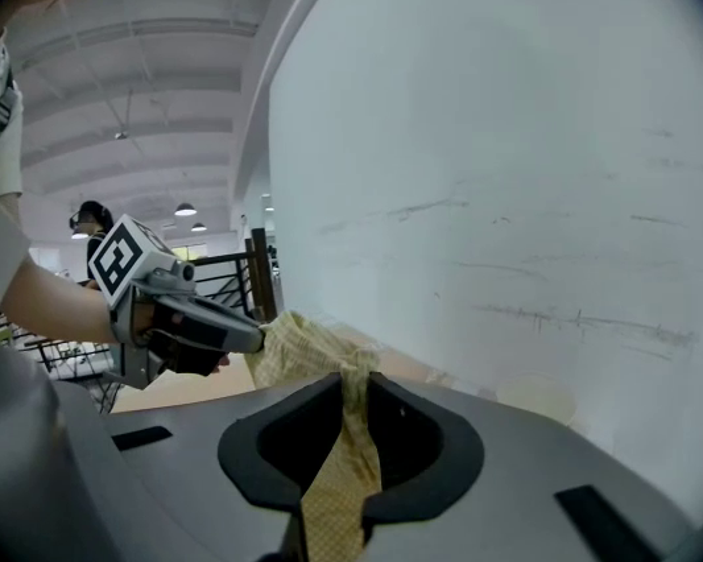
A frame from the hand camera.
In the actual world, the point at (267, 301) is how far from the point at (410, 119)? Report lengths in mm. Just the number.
2329
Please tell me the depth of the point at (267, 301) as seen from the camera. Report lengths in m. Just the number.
2.262
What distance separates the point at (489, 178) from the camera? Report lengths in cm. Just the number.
21.0
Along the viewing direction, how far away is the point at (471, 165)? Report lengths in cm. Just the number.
22.5
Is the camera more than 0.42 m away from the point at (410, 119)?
No
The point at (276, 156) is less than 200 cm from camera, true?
Yes
